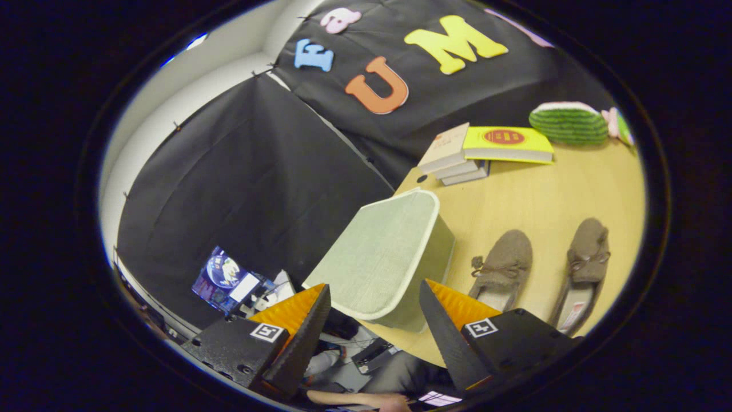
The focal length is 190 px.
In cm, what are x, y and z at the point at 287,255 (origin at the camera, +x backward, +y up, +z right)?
(-103.9, -29.6, -52.4)

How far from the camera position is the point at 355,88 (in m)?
0.782

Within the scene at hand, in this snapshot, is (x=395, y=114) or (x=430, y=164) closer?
(x=430, y=164)

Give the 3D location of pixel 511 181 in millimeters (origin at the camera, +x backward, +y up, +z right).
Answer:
(-395, 97, 369)

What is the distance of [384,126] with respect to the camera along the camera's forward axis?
916 millimetres

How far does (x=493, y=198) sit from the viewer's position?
41.6 centimetres

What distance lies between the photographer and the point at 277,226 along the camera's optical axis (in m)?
1.014

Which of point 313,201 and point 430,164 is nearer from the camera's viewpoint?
point 430,164

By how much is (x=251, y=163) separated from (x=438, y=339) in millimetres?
1222

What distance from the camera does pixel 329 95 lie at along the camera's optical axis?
89.6 cm

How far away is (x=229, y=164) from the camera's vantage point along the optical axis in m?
0.864

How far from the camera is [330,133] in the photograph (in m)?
1.054

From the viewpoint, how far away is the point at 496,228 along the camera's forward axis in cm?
34.9

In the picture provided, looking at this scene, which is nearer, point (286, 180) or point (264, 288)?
point (264, 288)

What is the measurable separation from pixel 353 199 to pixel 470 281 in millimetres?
928

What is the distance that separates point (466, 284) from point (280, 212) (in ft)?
3.377

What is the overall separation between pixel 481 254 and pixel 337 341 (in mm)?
1282

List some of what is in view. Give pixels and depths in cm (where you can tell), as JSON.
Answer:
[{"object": "green knitted cushion", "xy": [569, 122]}, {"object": "pale green storage box", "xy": [380, 260]}, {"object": "wooden table", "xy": [537, 189]}, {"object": "screen", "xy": [226, 280], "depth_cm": 68.3}]
